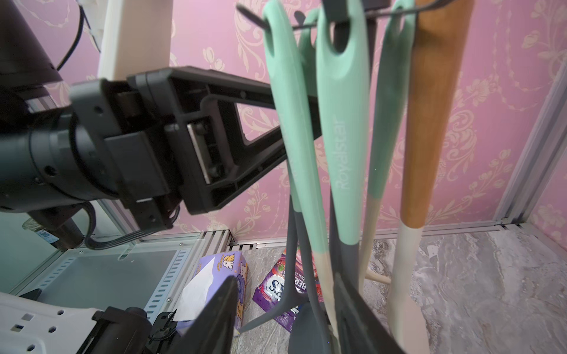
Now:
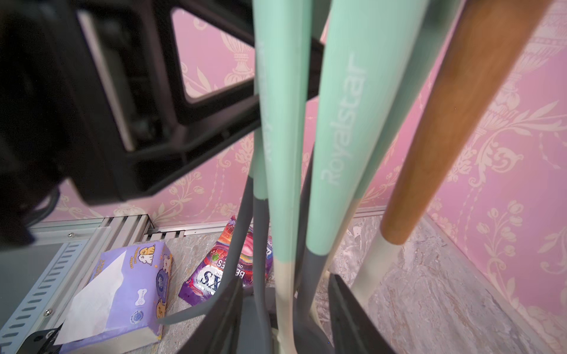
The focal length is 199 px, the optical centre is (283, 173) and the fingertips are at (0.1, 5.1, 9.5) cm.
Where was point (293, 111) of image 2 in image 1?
[305, 148]
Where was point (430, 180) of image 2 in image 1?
[424, 173]
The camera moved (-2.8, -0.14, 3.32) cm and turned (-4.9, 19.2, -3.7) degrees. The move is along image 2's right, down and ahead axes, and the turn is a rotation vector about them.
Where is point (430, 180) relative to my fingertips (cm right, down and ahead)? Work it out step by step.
Same point in image 1: (424, 173)
Lens distortion: small
Corrected for the turn = (424, 173) rotated by (4.9, -19.2, 3.7) degrees = (341, 163)
Disparity in x = 341 − 430 = -89 px
Pixels from centre = 341 − 283 = 58 px
Depth = (focal length × move right − pixels from centre × move ahead) ÷ disparity = (199 × (-2.8) − 58 × 3.32) ÷ (-89) = (-557.2 − 192.56) ÷ (-89) = -749.76 ÷ (-89) = 8.4 cm
Right of the camera = (x − centre x) × depth ÷ focal length = (430 − 283) × 8.4 ÷ 199 = 6.2 cm
Down from the camera = (y − centre y) × depth ÷ focal length = (180 − 173) × 8.4 ÷ 199 = 0.3 cm
Offset = (right, down, depth) − fingertips = (6.2, 0.3, 8.4) − (0.1, 5.1, 9.5) = (6.1, -4.8, -1.1) cm
If I closed now, would that point be between the fingertips? no
